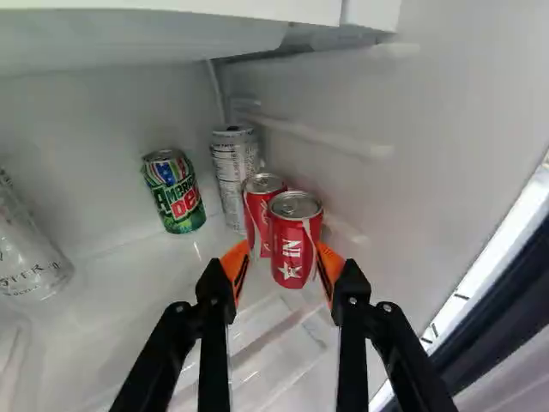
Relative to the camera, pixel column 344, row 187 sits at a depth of 20cm.
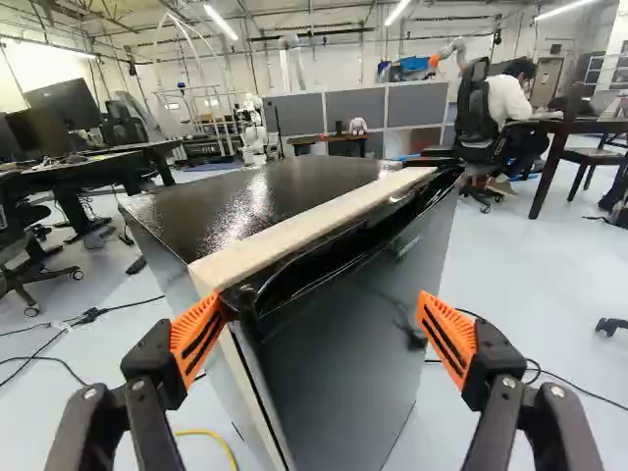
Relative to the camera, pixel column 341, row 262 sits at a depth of 22cm.
